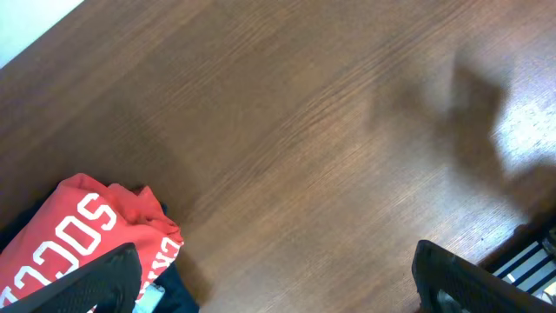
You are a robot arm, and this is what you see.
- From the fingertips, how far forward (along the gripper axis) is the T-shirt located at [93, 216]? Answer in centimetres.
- The T-shirt located at [93, 216] is 20.8 cm ahead.
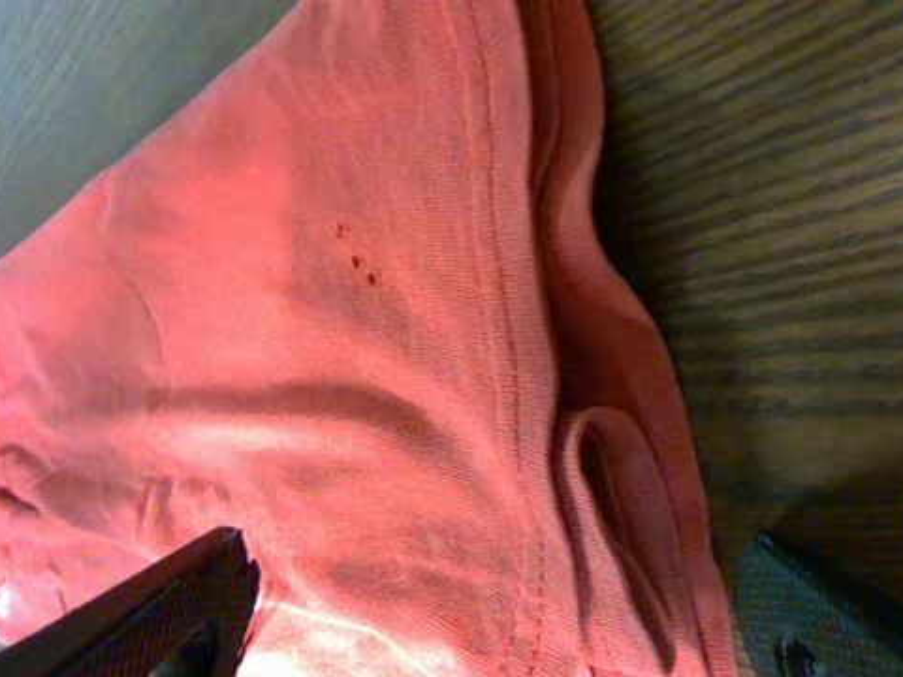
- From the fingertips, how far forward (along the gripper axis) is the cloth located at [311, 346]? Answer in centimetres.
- The cloth located at [311, 346] is 6.5 cm ahead.
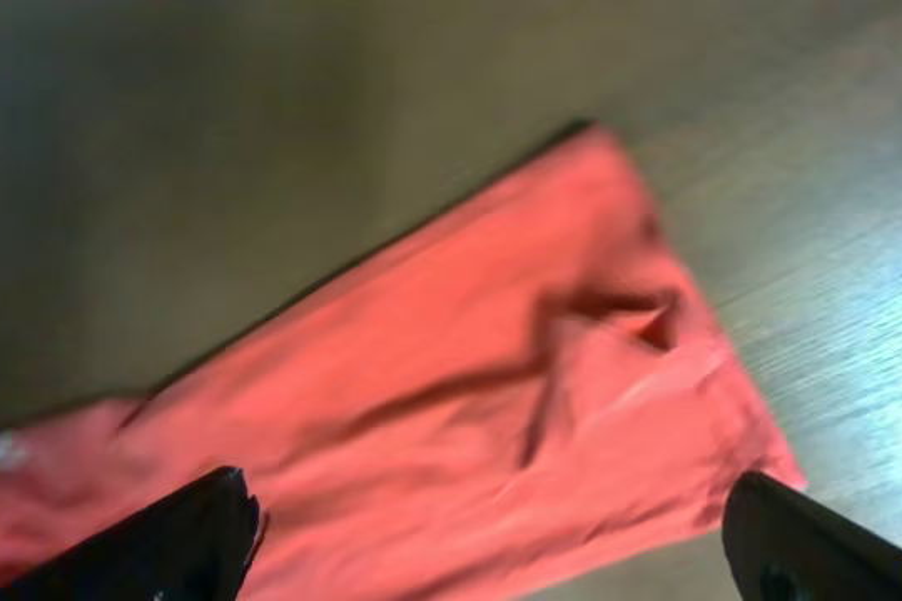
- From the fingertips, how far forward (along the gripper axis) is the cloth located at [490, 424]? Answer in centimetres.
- The cloth located at [490, 424] is 17.0 cm ahead.
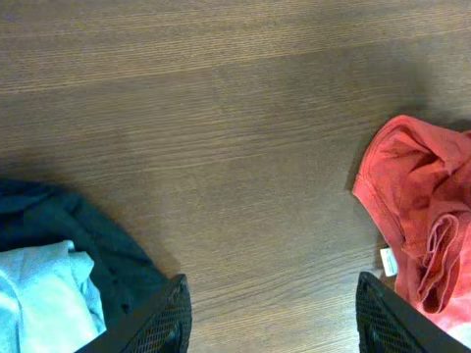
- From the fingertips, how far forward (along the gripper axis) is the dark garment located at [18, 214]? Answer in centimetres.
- The dark garment located at [18, 214] is 15.9 cm ahead.
